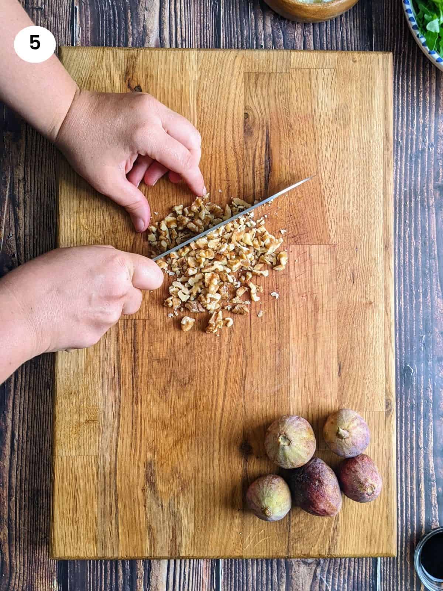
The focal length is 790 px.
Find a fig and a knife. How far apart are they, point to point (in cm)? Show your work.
Fig: pixel (315, 489), depth ≈ 73.1 cm
Knife: pixel (230, 218), depth ≈ 77.2 cm
Gap in the image plane ≈ 26.5 cm
Depth gap = 77.2 - 73.1 = 4.1 cm
Distance = √(gap in the image plane² + depth gap²) = √(26.5² + 4.1²) = 26.8 cm
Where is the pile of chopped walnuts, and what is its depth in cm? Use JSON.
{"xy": [214, 259], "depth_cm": 78.2}
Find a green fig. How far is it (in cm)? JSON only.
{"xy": [290, 441], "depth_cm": 72.8}
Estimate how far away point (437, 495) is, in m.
0.826
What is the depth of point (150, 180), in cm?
78.4
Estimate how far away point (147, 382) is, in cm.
78.2
